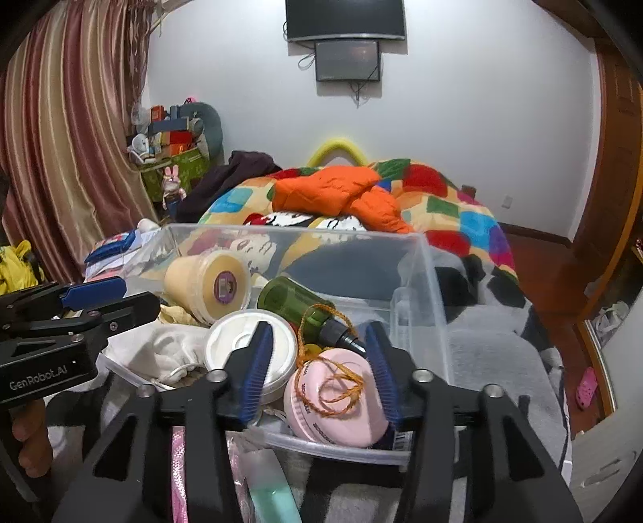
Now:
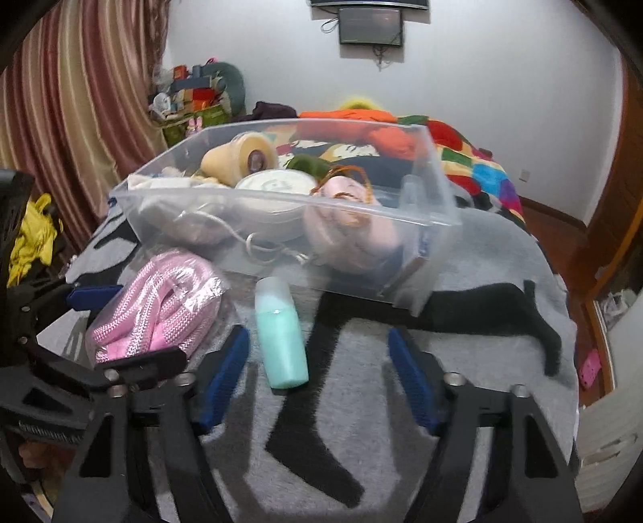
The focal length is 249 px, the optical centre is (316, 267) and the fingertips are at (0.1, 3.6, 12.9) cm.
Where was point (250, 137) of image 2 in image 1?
[218, 257]
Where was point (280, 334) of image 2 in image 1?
[279, 512]
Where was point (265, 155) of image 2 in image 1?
[235, 277]
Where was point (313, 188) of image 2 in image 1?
[292, 357]
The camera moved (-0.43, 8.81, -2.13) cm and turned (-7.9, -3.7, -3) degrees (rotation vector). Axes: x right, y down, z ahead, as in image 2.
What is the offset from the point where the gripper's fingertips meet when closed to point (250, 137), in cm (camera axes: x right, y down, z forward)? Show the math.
Match in image 1: (218, 257)
Lens distortion: too large to triangulate
Depth by eye ~ 20.8 cm
Right of the camera ~ -6.3 cm
Down from the camera ~ -12.3 cm
From the fingertips = (right, down, depth) - fingertips = (-6.3, -12.3, 20.8) - (0.1, 3.6, 12.9) = (-6.4, -15.9, 7.9) cm
Between the fingers? no
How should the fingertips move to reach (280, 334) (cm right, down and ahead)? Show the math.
Match in image 1: (279, 512)
Lens distortion: too large to triangulate
Depth by eye ~ 13.0 cm
Right of the camera ~ -2.0 cm
Down from the camera ~ 3.6 cm
From the fingertips = (right, down, depth) - fingertips = (-2.0, 3.6, 13.0) - (0.1, 3.6, 12.9) = (-2.1, 0.0, 0.1) cm
Between the fingers? maybe
